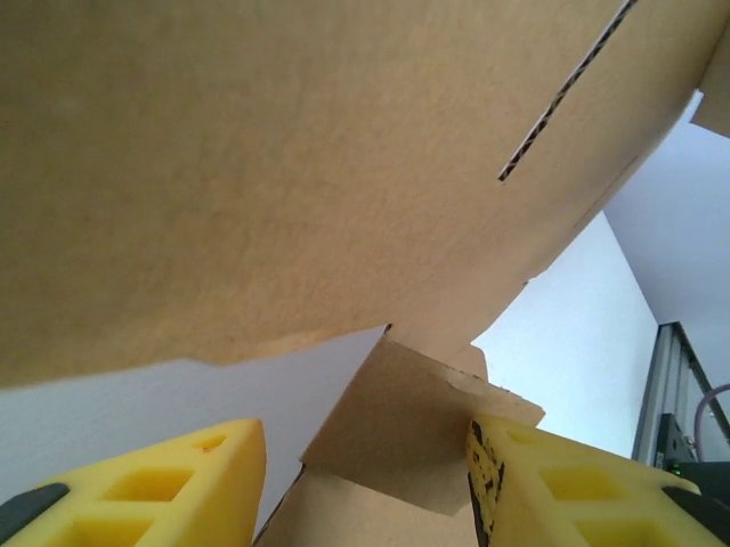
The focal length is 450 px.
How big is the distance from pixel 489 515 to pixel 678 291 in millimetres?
742

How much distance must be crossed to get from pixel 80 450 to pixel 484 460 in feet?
0.39

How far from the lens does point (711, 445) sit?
623 millimetres

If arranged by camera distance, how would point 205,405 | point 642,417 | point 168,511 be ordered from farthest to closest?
point 642,417
point 205,405
point 168,511

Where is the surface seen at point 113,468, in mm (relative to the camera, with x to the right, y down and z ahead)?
(-38, 30, 68)

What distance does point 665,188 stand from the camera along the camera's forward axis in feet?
2.07

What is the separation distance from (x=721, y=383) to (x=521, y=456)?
2.655ft

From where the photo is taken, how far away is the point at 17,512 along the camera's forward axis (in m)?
0.06

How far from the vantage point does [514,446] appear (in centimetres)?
7.4

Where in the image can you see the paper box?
[286, 171]

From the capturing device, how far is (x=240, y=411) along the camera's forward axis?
0.553 ft

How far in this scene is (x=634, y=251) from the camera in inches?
26.84

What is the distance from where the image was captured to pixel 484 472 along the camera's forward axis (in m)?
0.08

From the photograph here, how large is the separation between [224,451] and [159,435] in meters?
0.09

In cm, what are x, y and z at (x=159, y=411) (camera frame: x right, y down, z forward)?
(-6.8, 4.7, 15.0)

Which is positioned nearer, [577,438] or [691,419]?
[577,438]

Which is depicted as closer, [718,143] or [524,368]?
[524,368]

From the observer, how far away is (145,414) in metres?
0.15
